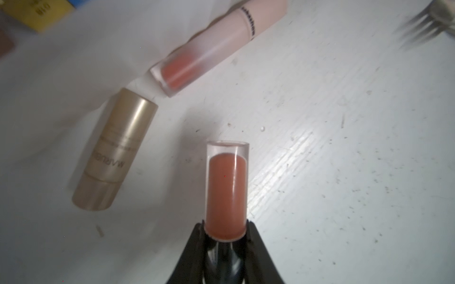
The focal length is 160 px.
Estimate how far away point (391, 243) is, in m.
0.139
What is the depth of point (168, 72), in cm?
9.2
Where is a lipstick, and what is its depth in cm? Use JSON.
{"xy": [221, 39], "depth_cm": 9.6}
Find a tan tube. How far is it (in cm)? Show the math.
Position in the image: (124, 132)
Opposite edges: (88, 209), (140, 96)
Apparent span = √((140 − 88)² + (209 − 96)²) = 124 px
True span ≈ 6.4 cm
Depth = focal length × true span ÷ apparent span = 160 × 6.4 ÷ 124 = 8.3 cm
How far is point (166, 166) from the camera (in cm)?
10.6
